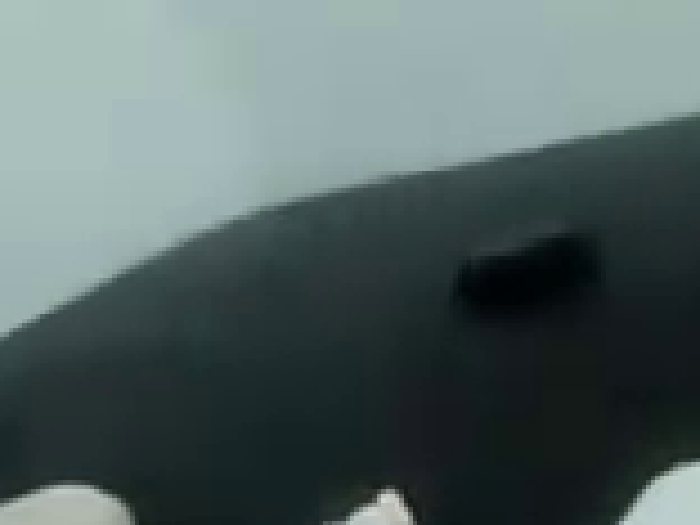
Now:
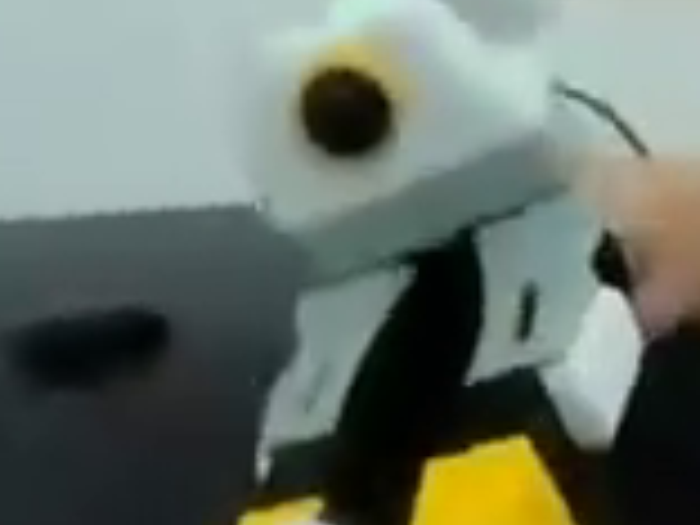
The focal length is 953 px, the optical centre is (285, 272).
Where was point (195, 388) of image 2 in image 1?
[634, 307]
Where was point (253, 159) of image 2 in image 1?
[674, 67]
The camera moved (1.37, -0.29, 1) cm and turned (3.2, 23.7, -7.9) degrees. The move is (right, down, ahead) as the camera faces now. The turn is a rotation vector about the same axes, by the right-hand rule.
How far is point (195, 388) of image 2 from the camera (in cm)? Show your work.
Same point in image 1: (634, 307)
Lens distortion: too large to triangulate
Depth ≈ 34.6 cm
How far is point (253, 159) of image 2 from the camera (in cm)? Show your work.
Same point in image 1: (674, 67)
Lens distortion: too large to triangulate
Depth ≈ 24.3 cm
